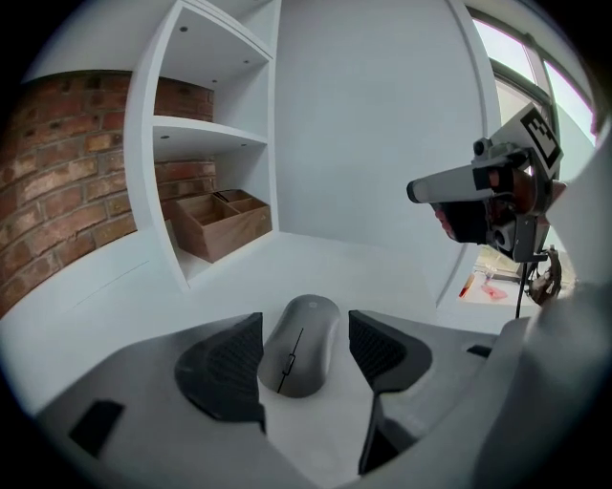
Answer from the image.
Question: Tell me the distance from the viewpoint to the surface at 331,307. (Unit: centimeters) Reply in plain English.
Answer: Somewhere near 15.3 cm.

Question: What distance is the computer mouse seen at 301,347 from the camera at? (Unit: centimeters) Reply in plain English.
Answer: Looks like 10.8 cm.

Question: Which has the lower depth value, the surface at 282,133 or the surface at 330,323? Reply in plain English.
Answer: The surface at 330,323.

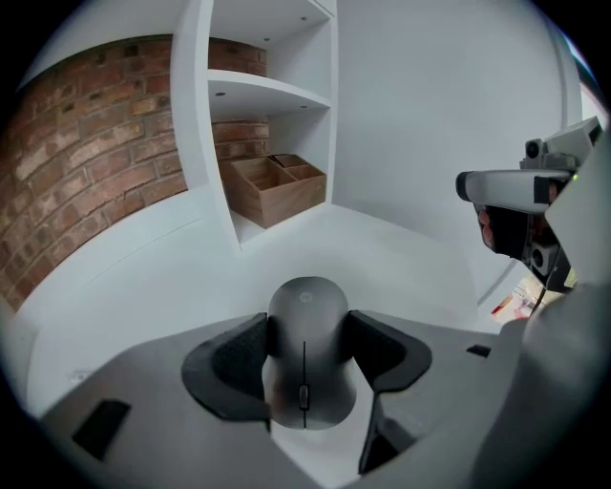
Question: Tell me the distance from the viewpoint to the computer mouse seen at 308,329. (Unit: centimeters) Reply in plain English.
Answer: Somewhere near 9.1 cm.

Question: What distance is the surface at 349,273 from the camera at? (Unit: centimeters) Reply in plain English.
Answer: Looks like 19.7 cm.

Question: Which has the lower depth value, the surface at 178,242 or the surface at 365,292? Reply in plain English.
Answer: The surface at 365,292.

